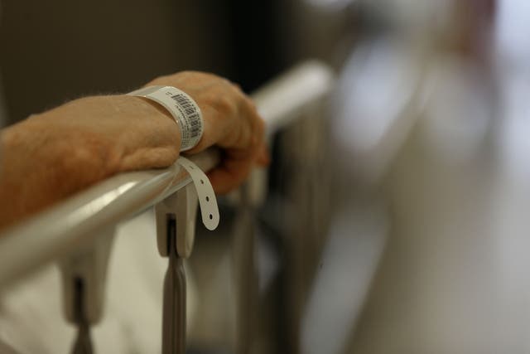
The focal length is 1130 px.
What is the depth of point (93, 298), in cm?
85.5
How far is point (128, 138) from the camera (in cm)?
77.4
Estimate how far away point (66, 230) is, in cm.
66.6
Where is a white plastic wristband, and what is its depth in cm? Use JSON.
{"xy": [177, 111], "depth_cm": 83.9}
